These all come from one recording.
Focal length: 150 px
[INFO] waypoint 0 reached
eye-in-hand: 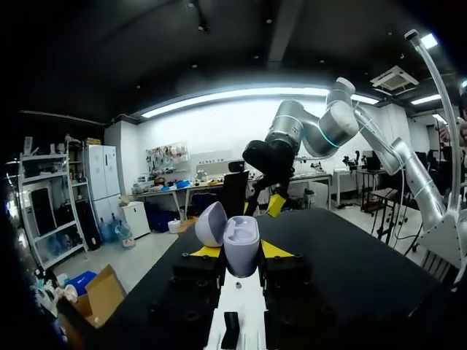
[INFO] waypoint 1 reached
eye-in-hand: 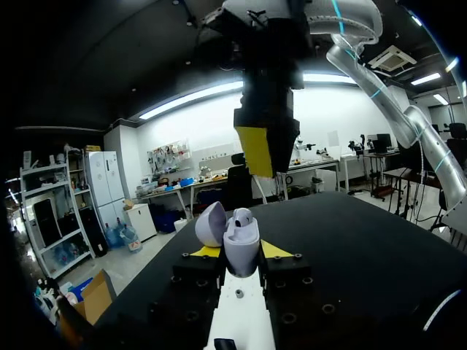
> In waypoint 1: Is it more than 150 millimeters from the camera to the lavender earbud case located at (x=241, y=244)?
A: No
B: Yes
A
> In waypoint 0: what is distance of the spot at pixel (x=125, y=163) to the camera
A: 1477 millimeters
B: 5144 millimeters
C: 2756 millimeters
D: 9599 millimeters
C
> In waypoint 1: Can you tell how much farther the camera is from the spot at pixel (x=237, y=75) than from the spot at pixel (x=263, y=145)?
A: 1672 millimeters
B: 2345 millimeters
B
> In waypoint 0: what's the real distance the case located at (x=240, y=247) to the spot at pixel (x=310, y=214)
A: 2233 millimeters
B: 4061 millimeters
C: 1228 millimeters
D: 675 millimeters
D
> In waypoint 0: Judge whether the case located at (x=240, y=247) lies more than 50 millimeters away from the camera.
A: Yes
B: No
A
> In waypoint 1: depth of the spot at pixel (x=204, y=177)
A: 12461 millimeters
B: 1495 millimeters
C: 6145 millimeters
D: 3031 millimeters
D
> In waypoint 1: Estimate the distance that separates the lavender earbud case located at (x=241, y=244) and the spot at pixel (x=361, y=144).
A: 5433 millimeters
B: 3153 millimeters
B
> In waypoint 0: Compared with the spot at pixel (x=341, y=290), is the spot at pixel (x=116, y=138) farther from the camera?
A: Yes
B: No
A
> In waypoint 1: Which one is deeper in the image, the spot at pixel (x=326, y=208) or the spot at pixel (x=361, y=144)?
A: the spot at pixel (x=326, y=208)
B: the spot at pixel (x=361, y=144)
B
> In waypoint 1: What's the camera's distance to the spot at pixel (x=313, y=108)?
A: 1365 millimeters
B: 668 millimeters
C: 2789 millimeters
C
